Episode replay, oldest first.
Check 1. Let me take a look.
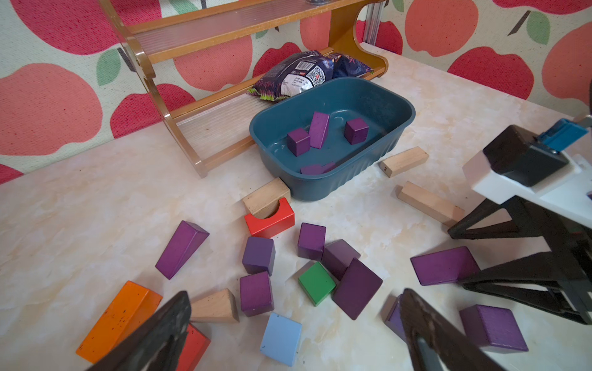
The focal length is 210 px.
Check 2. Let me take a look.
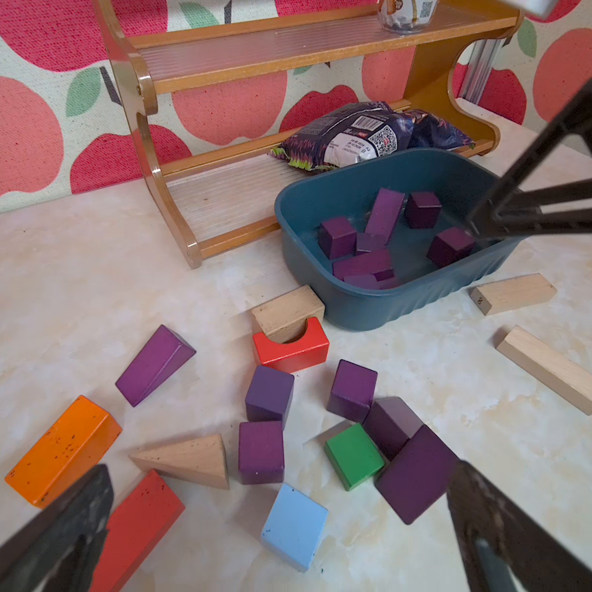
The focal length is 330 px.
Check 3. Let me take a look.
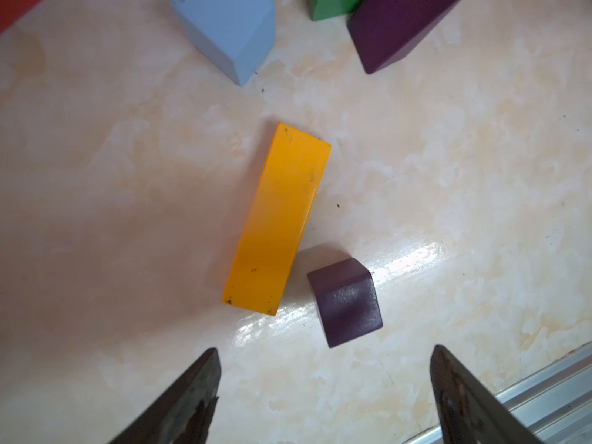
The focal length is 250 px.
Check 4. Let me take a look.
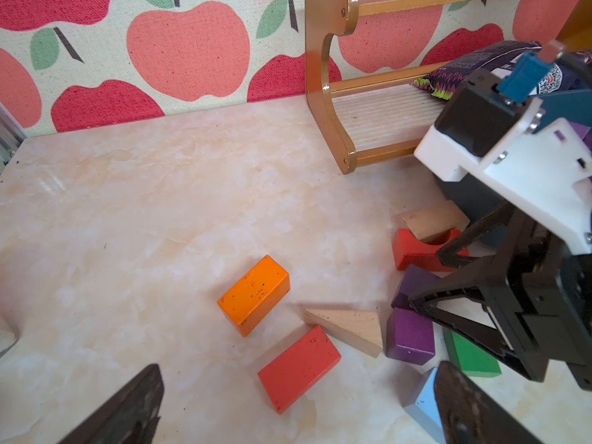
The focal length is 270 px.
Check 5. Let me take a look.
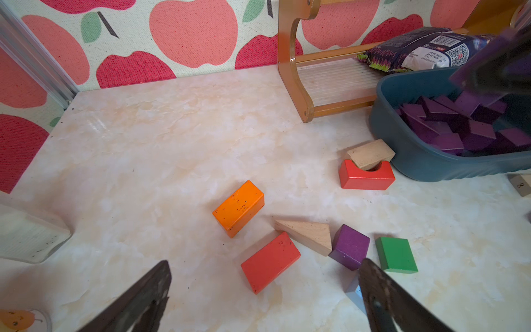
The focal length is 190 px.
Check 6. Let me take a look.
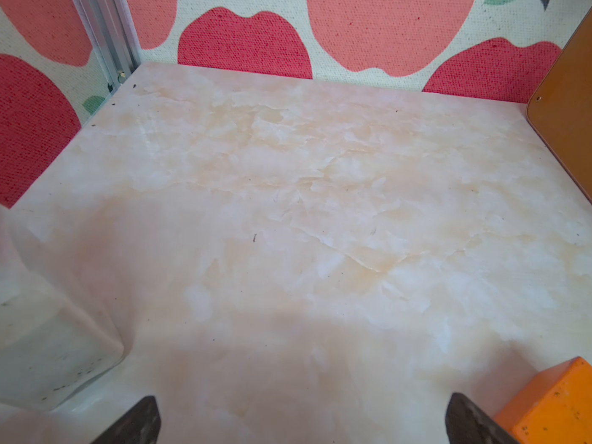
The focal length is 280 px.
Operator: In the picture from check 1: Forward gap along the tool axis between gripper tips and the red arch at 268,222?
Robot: 14.2 cm
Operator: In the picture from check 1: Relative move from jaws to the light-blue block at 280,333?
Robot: left by 1.0 cm / down by 10.5 cm / forward by 4.3 cm
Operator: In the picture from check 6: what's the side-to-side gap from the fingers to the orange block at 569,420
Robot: right by 11.8 cm
